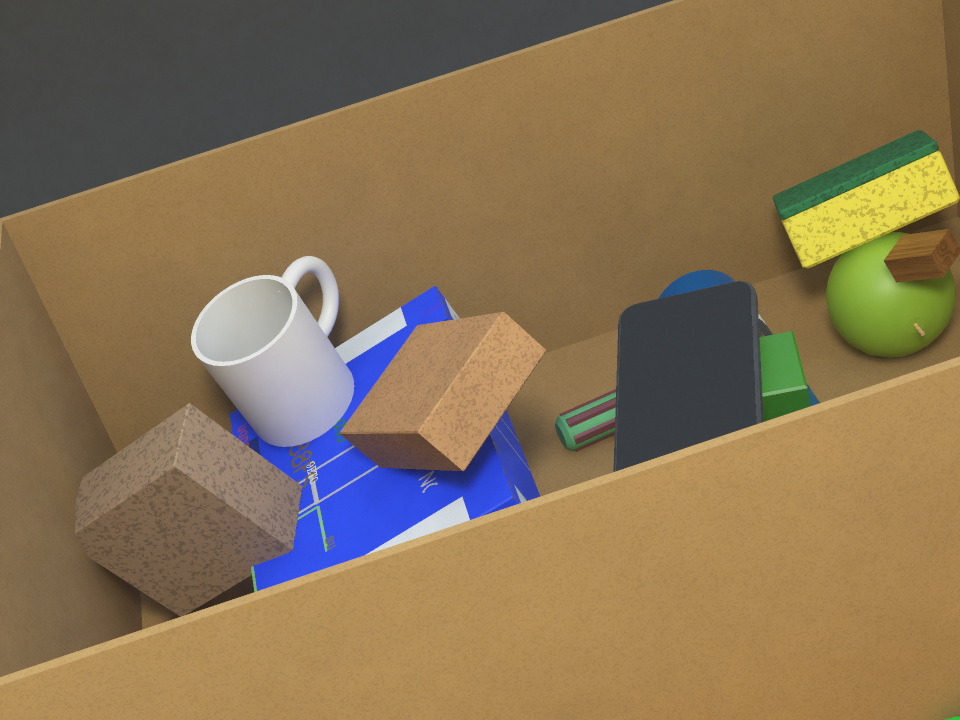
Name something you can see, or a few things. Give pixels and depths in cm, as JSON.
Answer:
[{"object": "box", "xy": [444, 393], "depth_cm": 78.6}, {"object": "mug", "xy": [288, 369], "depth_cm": 89.5}]

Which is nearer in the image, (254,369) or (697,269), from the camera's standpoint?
(254,369)

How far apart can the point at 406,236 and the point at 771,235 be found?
0.818 ft

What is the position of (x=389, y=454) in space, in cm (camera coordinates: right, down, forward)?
(-4.9, 5.1, 84.6)

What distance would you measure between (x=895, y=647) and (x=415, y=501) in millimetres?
265

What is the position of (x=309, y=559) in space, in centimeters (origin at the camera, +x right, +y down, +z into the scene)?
(-9.3, 10.9, 85.9)

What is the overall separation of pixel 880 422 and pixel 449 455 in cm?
23.2

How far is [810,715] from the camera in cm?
72.6

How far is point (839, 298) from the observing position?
3.125ft

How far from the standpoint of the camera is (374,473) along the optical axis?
0.882 m

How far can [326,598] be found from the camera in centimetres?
62.6

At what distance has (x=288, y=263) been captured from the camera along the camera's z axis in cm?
99.2

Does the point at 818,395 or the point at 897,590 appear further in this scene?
the point at 818,395

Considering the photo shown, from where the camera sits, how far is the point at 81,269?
0.965 m

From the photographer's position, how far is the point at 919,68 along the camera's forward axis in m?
1.011

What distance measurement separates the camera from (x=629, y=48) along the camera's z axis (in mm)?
961

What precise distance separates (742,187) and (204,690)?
544 millimetres

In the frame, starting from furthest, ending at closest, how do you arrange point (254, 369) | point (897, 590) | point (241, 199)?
point (241, 199)
point (254, 369)
point (897, 590)
